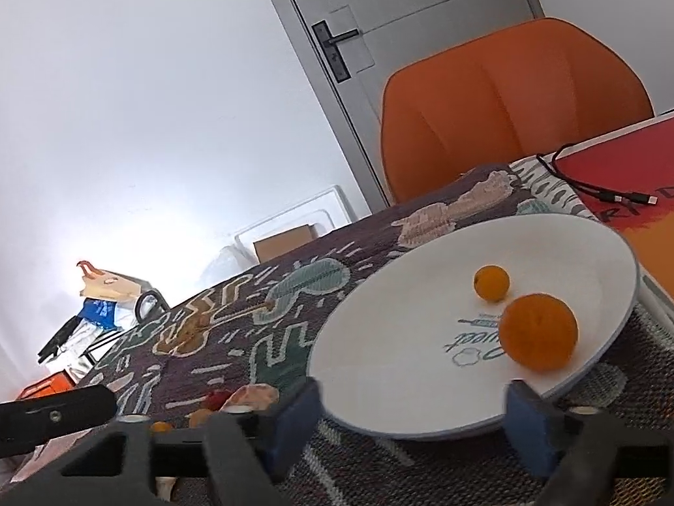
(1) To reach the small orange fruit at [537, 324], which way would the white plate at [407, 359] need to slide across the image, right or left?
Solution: Right.
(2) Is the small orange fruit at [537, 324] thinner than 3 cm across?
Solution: No.
